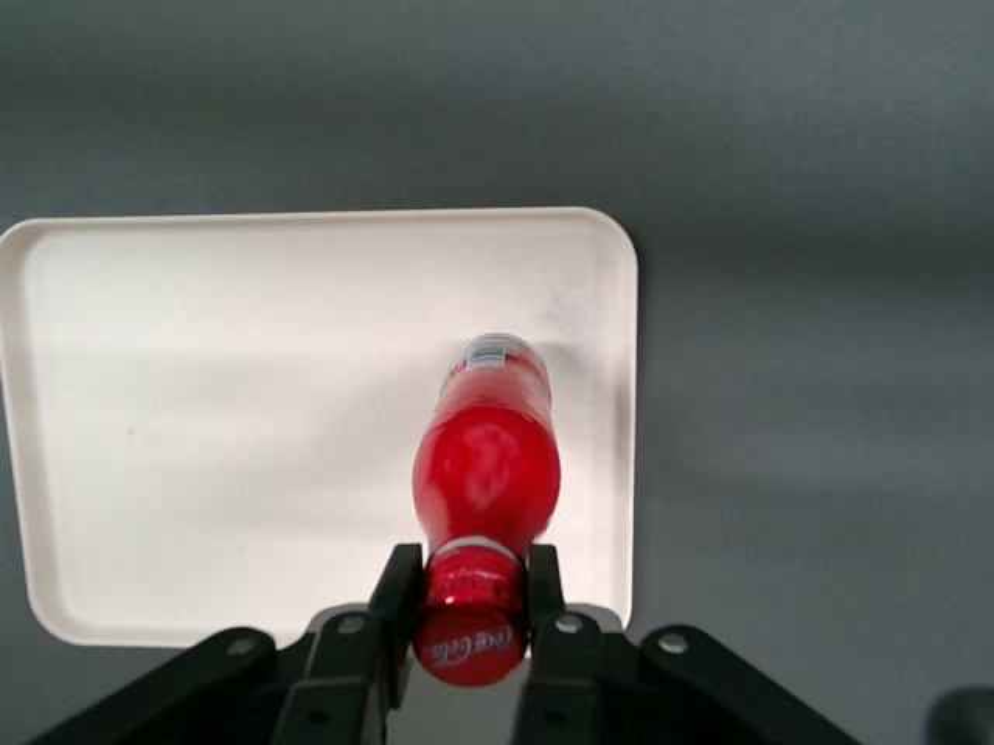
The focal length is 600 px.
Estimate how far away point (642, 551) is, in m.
0.364
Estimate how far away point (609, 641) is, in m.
0.110
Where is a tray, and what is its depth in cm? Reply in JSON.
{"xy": [222, 381], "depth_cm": 36.2}
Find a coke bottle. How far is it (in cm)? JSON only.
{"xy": [488, 457], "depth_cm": 18.0}
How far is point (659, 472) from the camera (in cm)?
35.6
